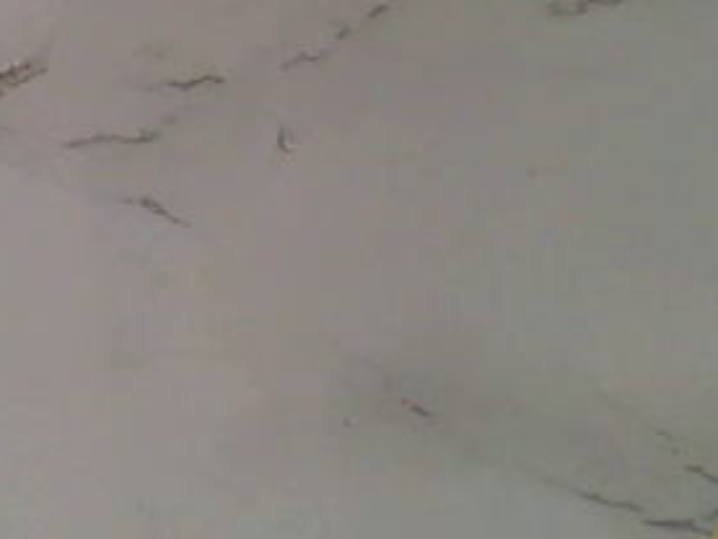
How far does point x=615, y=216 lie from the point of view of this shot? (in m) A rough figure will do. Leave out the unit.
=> 0.15
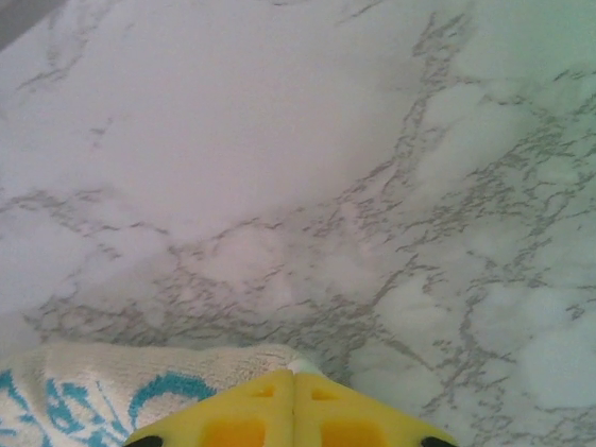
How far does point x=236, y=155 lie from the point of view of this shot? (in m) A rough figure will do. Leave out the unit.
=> 0.16
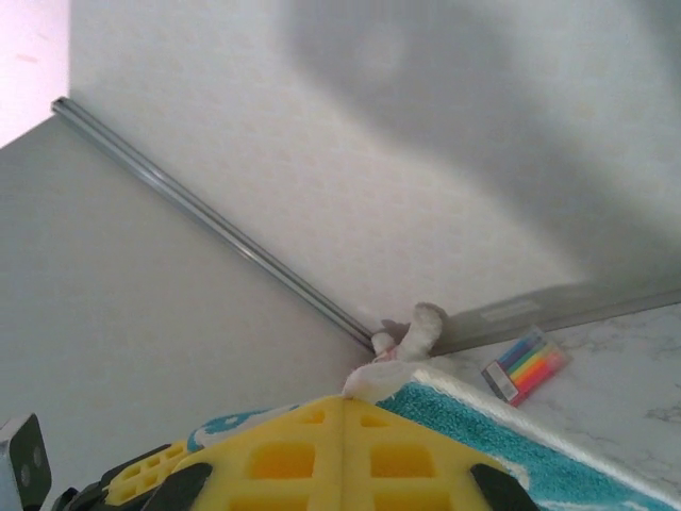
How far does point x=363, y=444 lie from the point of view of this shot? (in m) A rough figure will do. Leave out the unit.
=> 0.07
